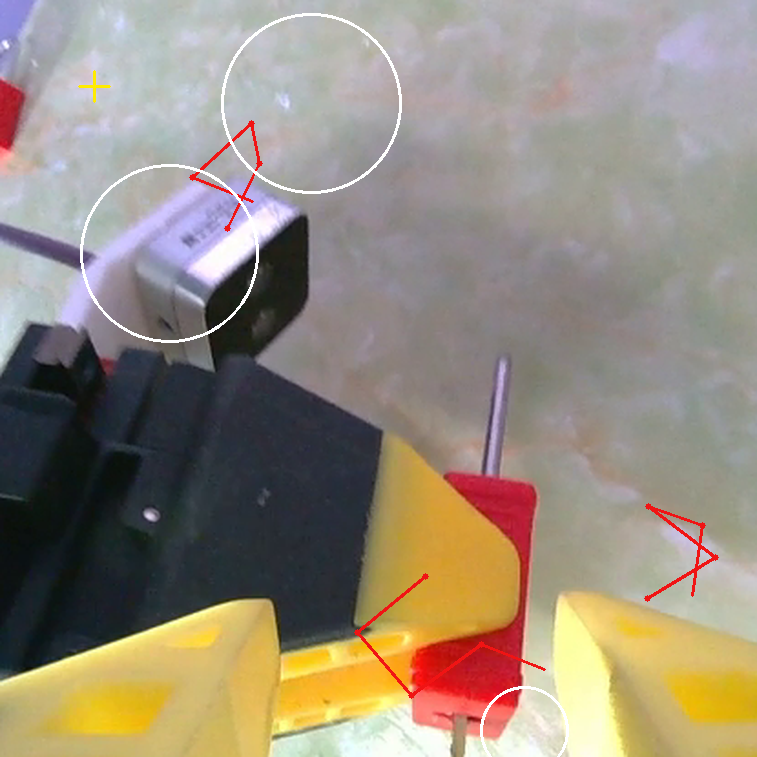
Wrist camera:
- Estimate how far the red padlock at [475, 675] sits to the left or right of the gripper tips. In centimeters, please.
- Right: 1.1 centimetres
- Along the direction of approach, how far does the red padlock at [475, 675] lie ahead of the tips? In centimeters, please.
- 2.3 centimetres
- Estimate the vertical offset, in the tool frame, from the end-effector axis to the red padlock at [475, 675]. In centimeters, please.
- Down: 3.6 centimetres
